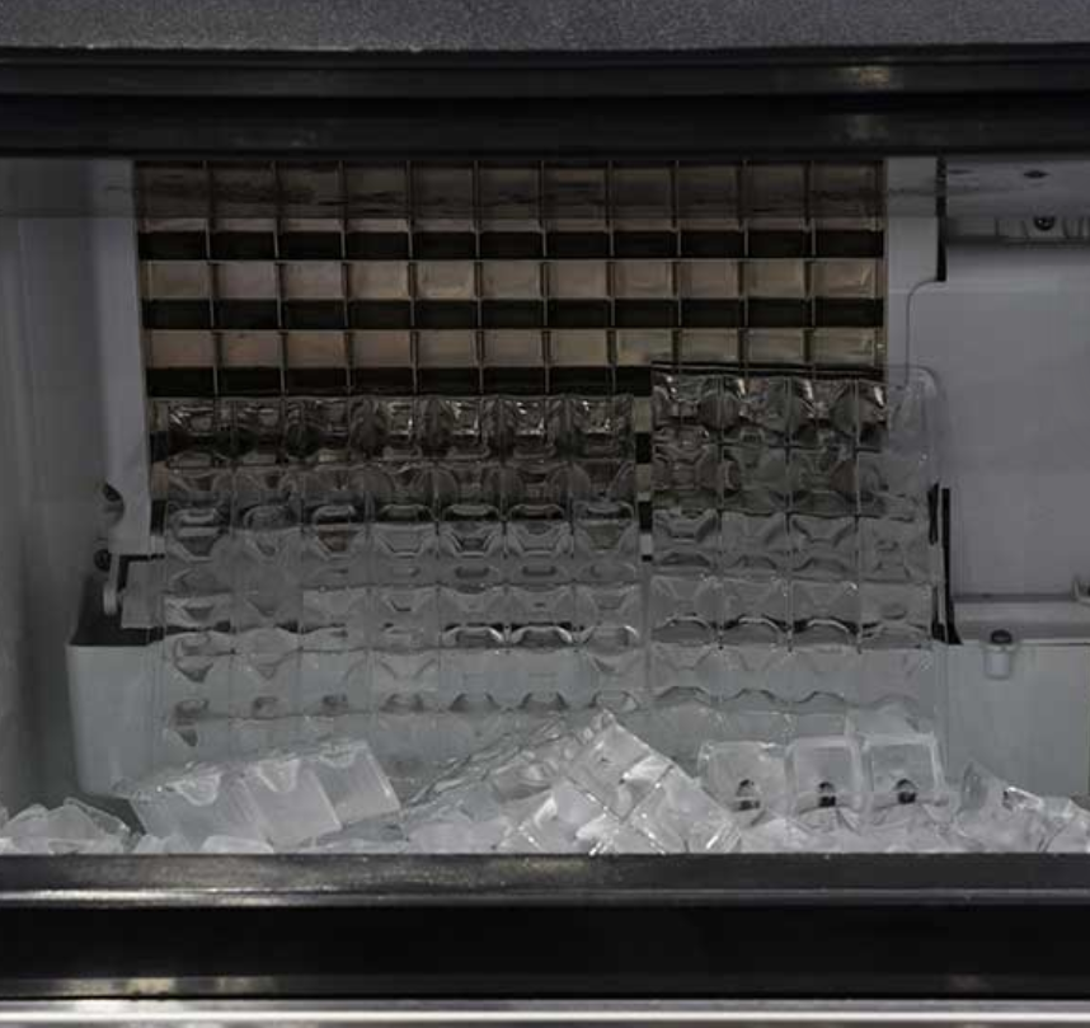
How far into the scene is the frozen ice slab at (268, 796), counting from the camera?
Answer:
810 millimeters
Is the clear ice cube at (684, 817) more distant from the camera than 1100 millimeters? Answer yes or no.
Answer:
no
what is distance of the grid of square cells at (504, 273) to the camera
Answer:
878 millimeters
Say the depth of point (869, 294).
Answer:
876 millimeters
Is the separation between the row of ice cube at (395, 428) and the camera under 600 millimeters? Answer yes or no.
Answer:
no
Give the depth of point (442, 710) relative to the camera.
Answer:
884 millimeters
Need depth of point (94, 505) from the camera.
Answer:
884 millimeters
